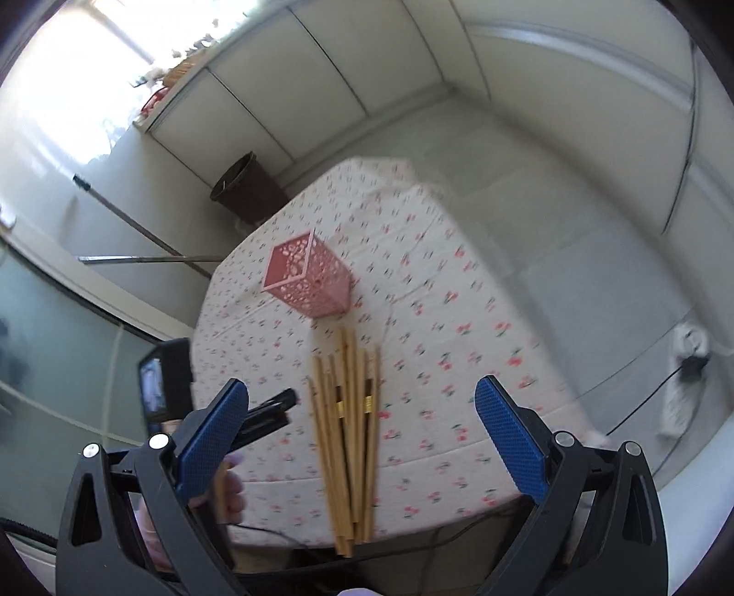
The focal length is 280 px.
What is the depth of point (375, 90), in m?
0.971
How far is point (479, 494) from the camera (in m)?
0.208
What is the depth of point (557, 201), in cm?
56.1
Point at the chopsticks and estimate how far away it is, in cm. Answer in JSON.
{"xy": [348, 426], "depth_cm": 30.9}
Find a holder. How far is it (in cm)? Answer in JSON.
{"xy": [307, 279], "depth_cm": 32.3}
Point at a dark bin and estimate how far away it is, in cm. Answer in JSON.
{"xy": [250, 188], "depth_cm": 96.8}
